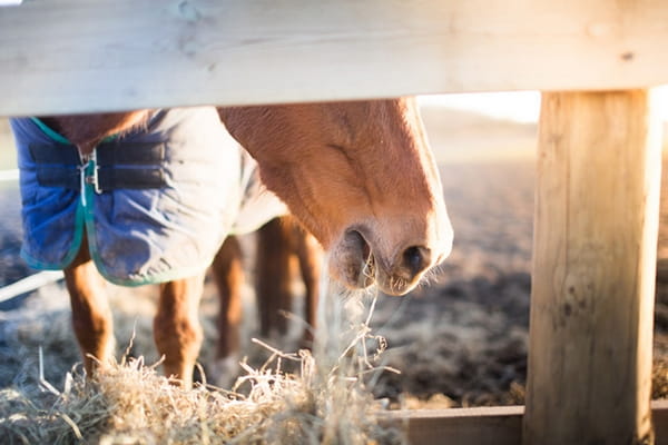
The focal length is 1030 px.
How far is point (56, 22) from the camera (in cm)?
145.9
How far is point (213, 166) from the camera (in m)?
2.409
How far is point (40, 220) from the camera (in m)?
2.323
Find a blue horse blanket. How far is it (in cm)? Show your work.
Location: (139, 196)
Edge pixels: (23, 203), (277, 198)
Size in the image = √((277 − 23)² + (203 − 198)²) = 254 px
True size ≈ 56.8 cm
Depth = focal length × true size ÷ size in the image = 1030 × 56.8 ÷ 254 = 230.3 cm
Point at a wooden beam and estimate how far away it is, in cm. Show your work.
Location: (595, 270)
Edge pixels: (585, 441), (601, 94)
Size in the image = √((601 − 585)² + (441 − 94)²) = 347 px
True size ≈ 53.9 cm
Depth = focal length × true size ÷ size in the image = 1030 × 53.9 ÷ 347 = 160.0 cm
